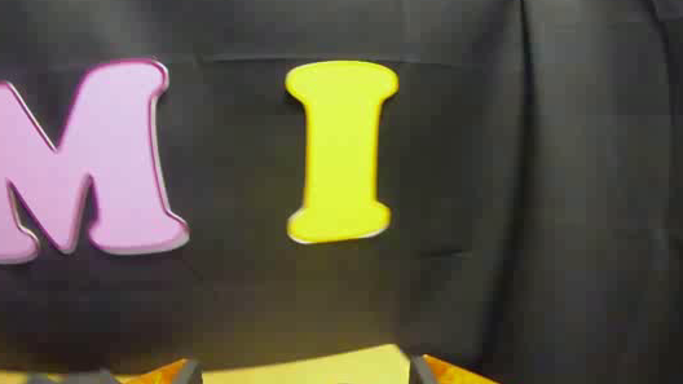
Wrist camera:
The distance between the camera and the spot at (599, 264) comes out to fifty-nine centimetres.
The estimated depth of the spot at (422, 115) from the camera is sixty-six centimetres.
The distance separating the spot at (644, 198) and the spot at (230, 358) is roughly seventy-seven centimetres.
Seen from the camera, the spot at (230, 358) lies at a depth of seventy centimetres.
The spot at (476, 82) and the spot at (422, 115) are thirteen centimetres apart.
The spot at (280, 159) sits sixty-two centimetres from the camera.
